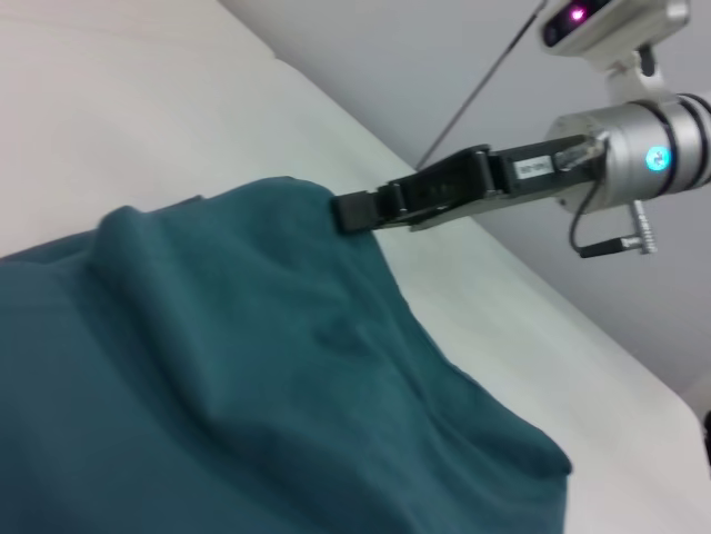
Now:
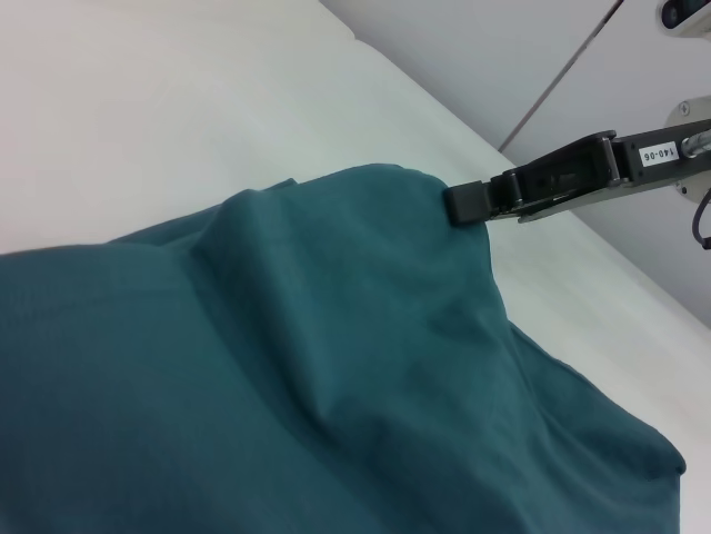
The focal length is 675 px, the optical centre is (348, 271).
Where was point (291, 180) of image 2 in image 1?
[199, 196]
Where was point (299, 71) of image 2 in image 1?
[210, 87]
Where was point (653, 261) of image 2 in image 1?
[553, 271]
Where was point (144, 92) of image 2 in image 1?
[47, 108]
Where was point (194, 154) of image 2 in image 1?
[98, 169]
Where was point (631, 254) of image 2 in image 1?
[533, 264]
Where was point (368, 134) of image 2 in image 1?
[279, 149]
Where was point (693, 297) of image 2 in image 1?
[590, 304]
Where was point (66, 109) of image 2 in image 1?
out of view
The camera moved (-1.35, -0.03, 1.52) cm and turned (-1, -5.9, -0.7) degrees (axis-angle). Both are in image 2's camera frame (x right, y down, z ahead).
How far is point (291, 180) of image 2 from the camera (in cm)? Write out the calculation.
Match in image 1: (199, 196)
Lens distortion: small
With the camera's turn undone = (199, 196) rotated by (1, 5.9, 0.7) degrees = (271, 184)
Parallax in x = 271 − 291 = -20 px
Pixels from centre = 271 − 348 = -77 px
Depth = (focal length × move right − pixels from centre × move ahead) ÷ parallax = (675 × (-1.35) − (-77) × 1.52) ÷ (-20) = (-911.25 − (-117.04)) ÷ (-20) = -794.21 ÷ (-20) = 39.7 cm
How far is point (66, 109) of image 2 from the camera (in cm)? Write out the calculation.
Match in image 1: out of view, so can't triangulate
Depth by eye ≈ 32.9 cm
